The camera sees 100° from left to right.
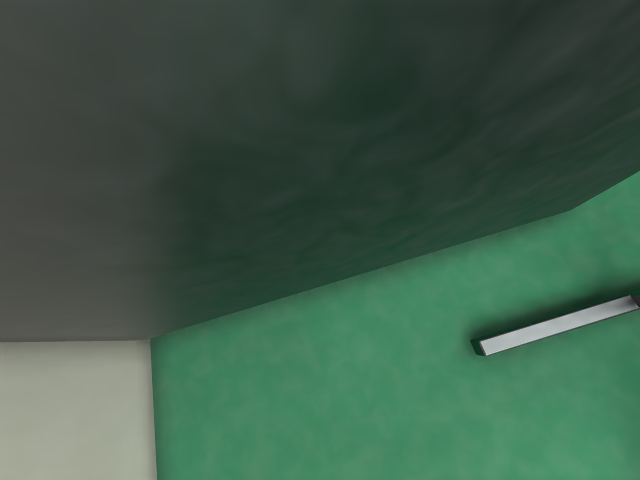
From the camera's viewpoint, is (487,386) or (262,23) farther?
(487,386)

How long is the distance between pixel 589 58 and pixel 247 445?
68.1cm

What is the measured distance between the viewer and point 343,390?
0.526 m

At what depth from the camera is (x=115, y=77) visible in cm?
10.4

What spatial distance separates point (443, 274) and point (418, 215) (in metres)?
0.299

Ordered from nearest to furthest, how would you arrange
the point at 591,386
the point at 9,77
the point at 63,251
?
the point at 9,77 → the point at 63,251 → the point at 591,386

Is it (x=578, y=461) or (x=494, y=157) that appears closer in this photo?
(x=494, y=157)

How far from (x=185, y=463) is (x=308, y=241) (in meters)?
0.523

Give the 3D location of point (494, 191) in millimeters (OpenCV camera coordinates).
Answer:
(221, -61, 340)

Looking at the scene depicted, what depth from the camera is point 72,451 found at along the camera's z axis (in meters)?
0.381

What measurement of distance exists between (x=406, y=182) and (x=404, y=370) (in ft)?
1.392

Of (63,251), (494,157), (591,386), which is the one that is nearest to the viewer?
(63,251)

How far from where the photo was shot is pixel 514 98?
0.183 metres

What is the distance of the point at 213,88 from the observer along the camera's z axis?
118 mm

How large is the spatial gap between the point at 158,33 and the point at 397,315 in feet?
1.859

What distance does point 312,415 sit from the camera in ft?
1.694

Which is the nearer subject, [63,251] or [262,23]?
[262,23]

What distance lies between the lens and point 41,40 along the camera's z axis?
8.8cm

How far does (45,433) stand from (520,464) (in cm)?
72.9

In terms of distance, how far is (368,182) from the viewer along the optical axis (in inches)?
9.09

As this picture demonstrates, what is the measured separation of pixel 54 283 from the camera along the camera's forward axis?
23.9 cm

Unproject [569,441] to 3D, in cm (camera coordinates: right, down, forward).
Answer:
(43.3, 35.0, 46.6)

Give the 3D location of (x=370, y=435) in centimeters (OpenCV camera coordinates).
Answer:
(9.3, 36.2, 49.7)
